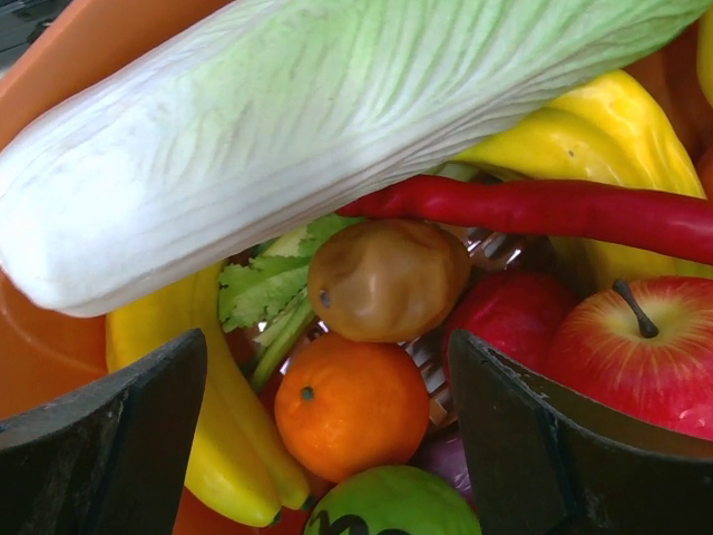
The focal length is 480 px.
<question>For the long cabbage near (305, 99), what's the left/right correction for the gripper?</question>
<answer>Left by 6 millimetres</answer>
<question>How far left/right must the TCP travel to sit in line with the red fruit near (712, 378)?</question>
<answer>Right by 106 millimetres</answer>
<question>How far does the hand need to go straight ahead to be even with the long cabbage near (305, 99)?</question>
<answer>47 millimetres</answer>
